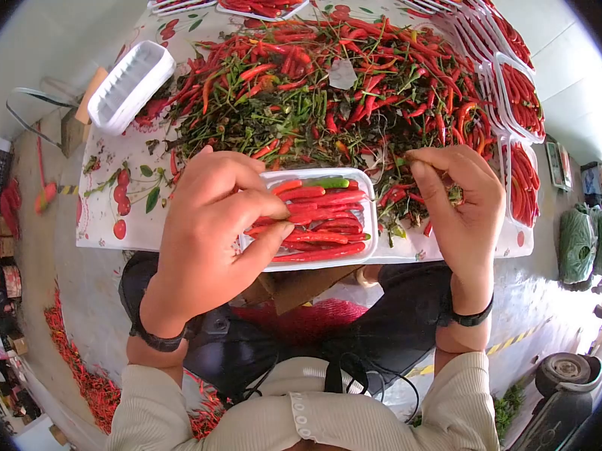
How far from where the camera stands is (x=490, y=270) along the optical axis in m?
0.16

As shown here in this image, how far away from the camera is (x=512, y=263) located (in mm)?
769

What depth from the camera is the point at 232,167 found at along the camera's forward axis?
14.3 centimetres

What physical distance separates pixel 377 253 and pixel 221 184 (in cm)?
17.8

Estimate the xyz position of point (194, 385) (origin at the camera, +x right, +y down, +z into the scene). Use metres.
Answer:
(-0.420, 0.647, 0.686)

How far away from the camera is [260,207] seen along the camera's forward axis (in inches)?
5.79

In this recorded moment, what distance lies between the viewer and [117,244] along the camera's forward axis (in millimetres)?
225

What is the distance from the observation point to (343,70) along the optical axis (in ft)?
0.66

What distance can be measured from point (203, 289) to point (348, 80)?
230mm

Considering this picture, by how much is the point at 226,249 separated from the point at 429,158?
15.9 centimetres

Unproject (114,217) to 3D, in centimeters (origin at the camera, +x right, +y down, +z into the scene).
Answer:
(-24.2, -1.1, 22.6)

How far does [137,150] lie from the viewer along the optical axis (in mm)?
230

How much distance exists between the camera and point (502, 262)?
75.9cm

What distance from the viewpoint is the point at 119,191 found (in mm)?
229

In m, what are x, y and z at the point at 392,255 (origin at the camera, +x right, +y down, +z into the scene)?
(0.102, 0.033, 0.241)
